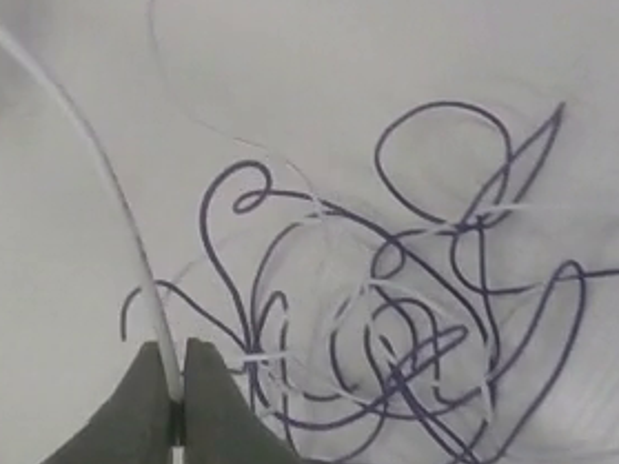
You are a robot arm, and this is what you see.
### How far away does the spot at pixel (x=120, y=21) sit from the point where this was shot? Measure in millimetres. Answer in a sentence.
In camera coordinates, the spot at pixel (x=120, y=21) has a depth of 439 millimetres.

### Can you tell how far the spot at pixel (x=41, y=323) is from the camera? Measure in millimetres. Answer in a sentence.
Measured from the camera, the spot at pixel (x=41, y=323) is 410 millimetres away.

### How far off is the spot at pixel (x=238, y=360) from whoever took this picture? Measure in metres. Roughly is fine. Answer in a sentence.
Relative to the camera, the spot at pixel (x=238, y=360) sits at a depth of 0.36 metres.

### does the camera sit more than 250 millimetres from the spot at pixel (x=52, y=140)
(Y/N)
Y

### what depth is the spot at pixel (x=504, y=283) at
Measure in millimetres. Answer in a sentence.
In camera coordinates, the spot at pixel (x=504, y=283) has a depth of 331 millimetres.

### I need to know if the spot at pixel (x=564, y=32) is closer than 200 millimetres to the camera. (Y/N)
N

